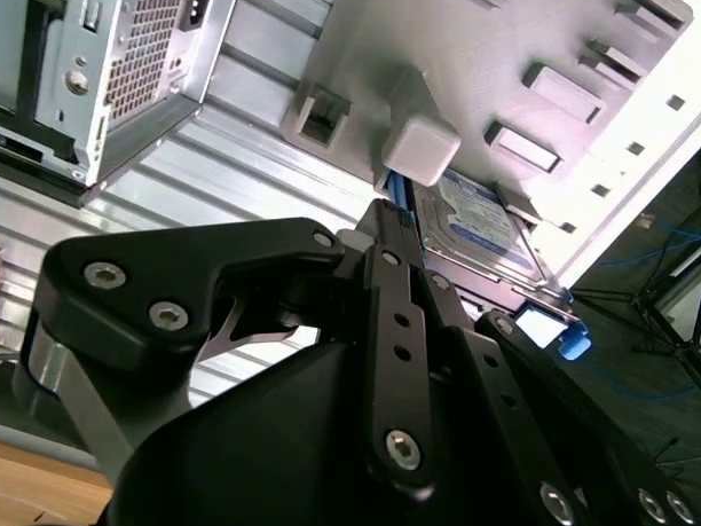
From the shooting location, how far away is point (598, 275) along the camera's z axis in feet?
4.449

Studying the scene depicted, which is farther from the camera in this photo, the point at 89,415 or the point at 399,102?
the point at 399,102

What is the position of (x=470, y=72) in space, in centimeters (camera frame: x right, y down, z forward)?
(8.5, -13.5, 31.8)

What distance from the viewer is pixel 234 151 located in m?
0.365

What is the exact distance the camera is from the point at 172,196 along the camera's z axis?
388mm

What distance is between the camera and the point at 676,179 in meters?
1.184

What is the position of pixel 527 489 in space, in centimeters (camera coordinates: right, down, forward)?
(2.6, 3.3, 6.5)

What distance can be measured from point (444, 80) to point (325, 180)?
120 millimetres

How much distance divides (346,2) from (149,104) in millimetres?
145

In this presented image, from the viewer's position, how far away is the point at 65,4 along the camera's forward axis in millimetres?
166

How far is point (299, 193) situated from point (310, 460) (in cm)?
33.1

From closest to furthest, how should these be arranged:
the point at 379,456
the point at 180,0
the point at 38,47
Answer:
1. the point at 379,456
2. the point at 38,47
3. the point at 180,0

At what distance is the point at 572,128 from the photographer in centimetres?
33.4

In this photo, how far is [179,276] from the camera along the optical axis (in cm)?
8.2

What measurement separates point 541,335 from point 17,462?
37.40 inches

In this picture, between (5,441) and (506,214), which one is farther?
(5,441)

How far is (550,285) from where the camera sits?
26.1cm

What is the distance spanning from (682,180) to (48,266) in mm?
1466

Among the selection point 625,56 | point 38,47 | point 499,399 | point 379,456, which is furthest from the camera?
point 625,56

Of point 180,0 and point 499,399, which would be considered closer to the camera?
point 499,399

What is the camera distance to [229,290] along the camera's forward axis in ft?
0.317

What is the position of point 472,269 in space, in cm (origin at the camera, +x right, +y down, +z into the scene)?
(6.2, 0.3, 23.2)

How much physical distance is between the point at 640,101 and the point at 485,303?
21.8 cm
